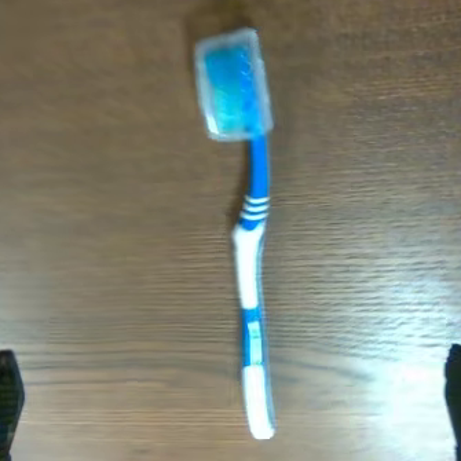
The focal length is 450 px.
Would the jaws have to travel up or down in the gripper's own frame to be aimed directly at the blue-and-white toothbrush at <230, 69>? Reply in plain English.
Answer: For pointing at the blue-and-white toothbrush at <230, 69>, the required vertical shift in the tool frame is up.
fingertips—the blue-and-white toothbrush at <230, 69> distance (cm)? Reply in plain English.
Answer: The blue-and-white toothbrush at <230, 69> is located 10.6 cm from the end effector's fingertips.
